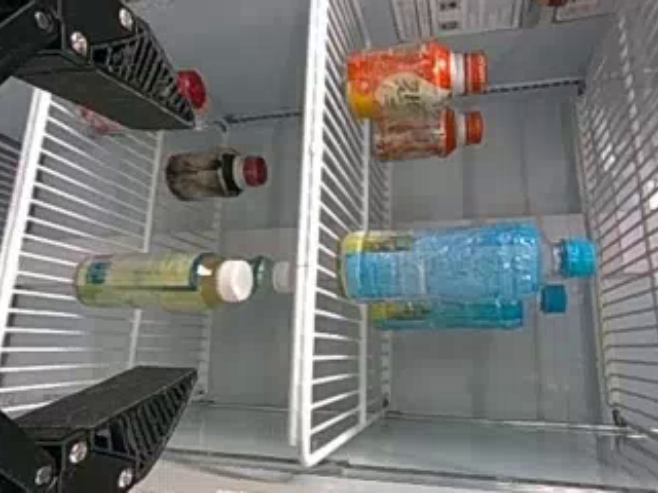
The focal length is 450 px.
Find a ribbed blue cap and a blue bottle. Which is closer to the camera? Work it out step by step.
Ribbed blue cap: pixel (554, 296), depth ≈ 45.8 cm
Blue bottle: pixel (480, 263), depth ≈ 35.5 cm
Comparison: 35.5 < 45.8
Closer: blue bottle
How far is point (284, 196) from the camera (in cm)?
71.7
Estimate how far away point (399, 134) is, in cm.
52.9
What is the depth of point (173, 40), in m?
0.560
